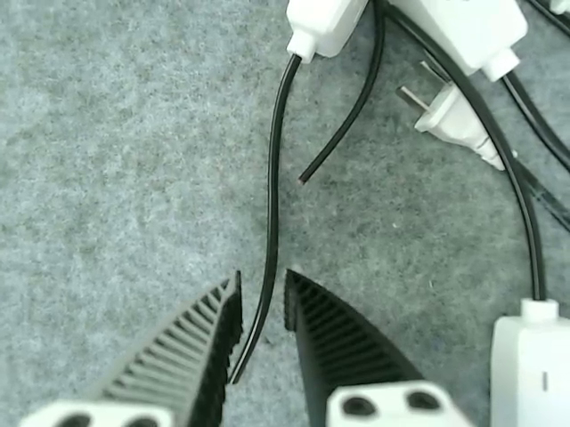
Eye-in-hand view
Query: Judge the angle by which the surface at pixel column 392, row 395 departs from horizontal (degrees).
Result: 70 deg
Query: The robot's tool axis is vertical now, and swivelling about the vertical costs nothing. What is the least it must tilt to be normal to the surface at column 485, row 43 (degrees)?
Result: 14 deg
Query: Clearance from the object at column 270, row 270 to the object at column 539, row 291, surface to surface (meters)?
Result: 0.037 m
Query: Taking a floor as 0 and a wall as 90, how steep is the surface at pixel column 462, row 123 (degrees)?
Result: 13 deg
